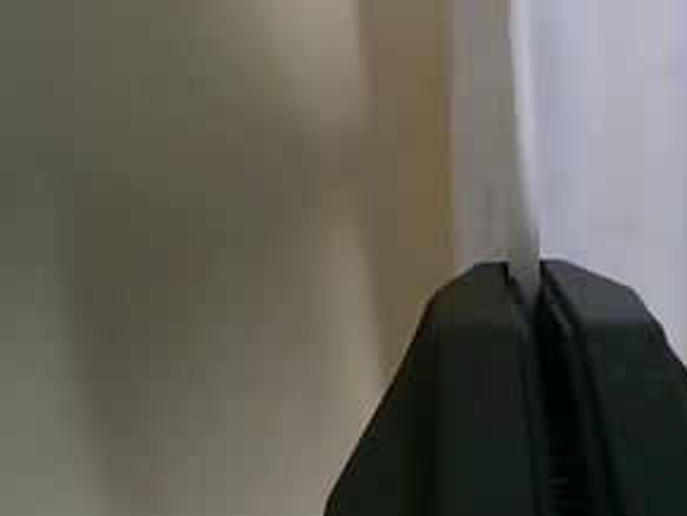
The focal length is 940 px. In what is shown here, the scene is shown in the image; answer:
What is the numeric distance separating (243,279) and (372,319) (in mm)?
20

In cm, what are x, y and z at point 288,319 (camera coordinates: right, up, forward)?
(-0.6, -0.7, 11.0)

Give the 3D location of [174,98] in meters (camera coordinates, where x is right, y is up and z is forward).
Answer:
(-0.017, 0.017, 0.098)

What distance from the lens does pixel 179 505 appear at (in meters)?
0.103

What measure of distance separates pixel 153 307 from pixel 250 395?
0.63 inches

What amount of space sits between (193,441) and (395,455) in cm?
4.1

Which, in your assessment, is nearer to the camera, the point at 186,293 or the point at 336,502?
the point at 336,502

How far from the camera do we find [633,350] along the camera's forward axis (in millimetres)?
73

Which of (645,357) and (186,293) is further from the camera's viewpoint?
(186,293)

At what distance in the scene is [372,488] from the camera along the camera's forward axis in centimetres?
6.6

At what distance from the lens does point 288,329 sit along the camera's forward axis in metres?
0.110

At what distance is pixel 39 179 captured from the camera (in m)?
0.091

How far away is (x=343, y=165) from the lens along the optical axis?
0.113 metres

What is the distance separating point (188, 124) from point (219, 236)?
0.042ft

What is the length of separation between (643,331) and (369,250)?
4.7 centimetres

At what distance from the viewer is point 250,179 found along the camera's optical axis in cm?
10.5

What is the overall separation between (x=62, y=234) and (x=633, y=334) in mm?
54

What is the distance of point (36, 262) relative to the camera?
9.2cm

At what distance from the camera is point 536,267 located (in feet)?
0.300

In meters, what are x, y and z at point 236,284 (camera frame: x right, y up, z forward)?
(-0.012, -0.003, 0.105)
